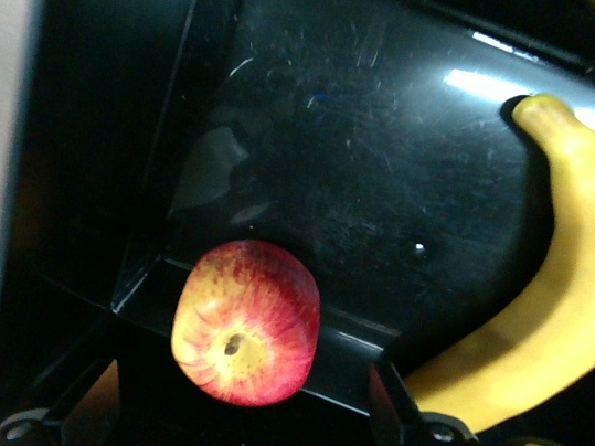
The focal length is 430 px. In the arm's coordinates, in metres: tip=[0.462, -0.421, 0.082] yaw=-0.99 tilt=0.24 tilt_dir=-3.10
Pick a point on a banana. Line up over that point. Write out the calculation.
Banana: pixel (543, 318)
Going straight down, the gripper lands at: (249, 364)
Offset right in the image ~ 0.129 m
Offset up in the image ~ 0.006 m
Image right, in the arm's axes = (cos(yaw), sin(yaw)) = (cos(-0.99), sin(-0.99)) = (0.549, -0.836)
Image up, in the arm's axes = (-sin(yaw), cos(yaw)) = (0.836, 0.549)
Move = offset right * image right + offset up * image up = 0.129 * (0.549, -0.836) + 0.006 * (0.836, 0.549) = (0.076, -0.105) m
New position = tip + move = (0.462, -0.421) + (0.076, -0.105) = (0.538, -0.526) m
Distance to move = sqrt(0.076**2 + (-0.105)**2) = 0.130 m
Lined up to begin with (within 0.02 m)? 0.130 >= 0.02, so no
